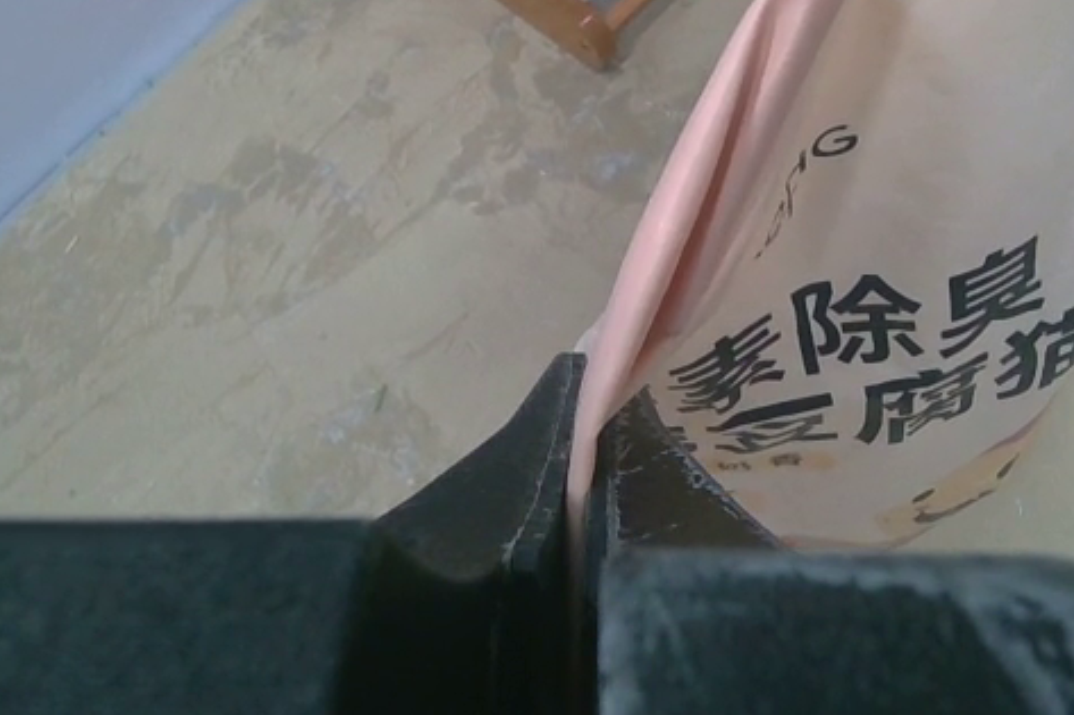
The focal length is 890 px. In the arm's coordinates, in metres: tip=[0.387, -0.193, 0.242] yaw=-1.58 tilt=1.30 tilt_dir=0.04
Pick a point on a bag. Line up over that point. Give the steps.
Bag: pixel (893, 232)
Where the gripper would land: (725, 543)
Gap right in the picture ≈ 0.051 m
Gap up in the picture ≈ 0.019 m
Picture right, in the arm's axes = (cos(yaw), sin(yaw)) = (cos(-1.58), sin(-1.58)) = (-0.009, -1.000)
Picture up, in the arm's axes = (-sin(yaw), cos(yaw)) = (1.000, -0.009)
Move = gap right × picture right + gap up × picture up = 0.051 × (-0.009, -1.000) + 0.019 × (1.000, -0.009) = (0.019, -0.051) m
New position = tip + move = (0.387, -0.193) + (0.019, -0.051) = (0.406, -0.244) m
Length of the move = √(0.019² + (-0.051)²) = 0.054 m
Already lined up (within 0.02 m)? 0.054 ≥ 0.02, so no
